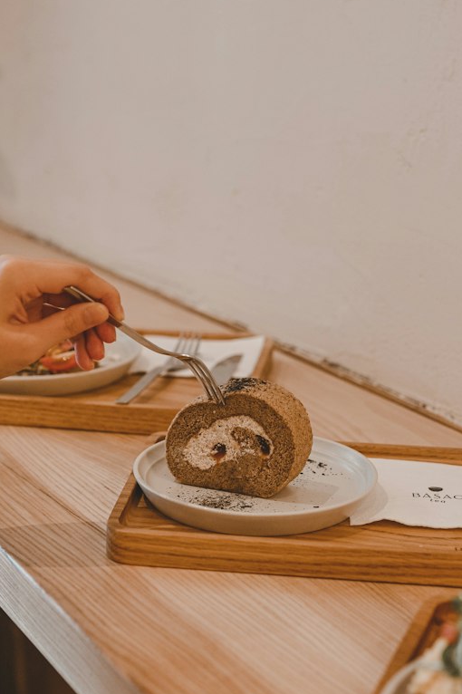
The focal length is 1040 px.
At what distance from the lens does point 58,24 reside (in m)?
2.13

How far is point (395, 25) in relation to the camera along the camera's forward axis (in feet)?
4.42

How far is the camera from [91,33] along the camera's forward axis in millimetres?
2021

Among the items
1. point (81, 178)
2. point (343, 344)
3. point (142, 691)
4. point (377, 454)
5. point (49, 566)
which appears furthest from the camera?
point (81, 178)

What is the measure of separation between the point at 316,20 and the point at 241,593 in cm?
91

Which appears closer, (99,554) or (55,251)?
(99,554)

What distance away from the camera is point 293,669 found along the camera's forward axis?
0.77m

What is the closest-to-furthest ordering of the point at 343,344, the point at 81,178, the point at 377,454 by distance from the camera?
the point at 377,454 → the point at 343,344 → the point at 81,178

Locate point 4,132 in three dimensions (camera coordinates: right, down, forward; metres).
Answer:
(-0.52, -0.49, 2.39)

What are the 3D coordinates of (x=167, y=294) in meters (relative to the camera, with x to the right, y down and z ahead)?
(-0.12, -0.09, 1.89)

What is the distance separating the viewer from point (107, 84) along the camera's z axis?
6.53 feet

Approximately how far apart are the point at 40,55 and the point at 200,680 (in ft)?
5.68

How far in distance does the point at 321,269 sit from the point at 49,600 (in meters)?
0.81

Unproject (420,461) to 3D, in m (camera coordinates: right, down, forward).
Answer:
(0.20, 0.12, 1.12)

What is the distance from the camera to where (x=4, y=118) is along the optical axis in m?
2.38

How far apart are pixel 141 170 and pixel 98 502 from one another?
1003mm

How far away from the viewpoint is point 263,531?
93cm

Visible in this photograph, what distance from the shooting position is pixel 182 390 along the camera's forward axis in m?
1.34

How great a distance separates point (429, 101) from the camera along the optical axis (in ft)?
4.30

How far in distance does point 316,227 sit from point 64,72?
33.1 inches

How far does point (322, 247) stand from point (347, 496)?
0.62 metres

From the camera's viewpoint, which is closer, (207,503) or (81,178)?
(207,503)

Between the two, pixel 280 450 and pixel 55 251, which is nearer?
pixel 280 450
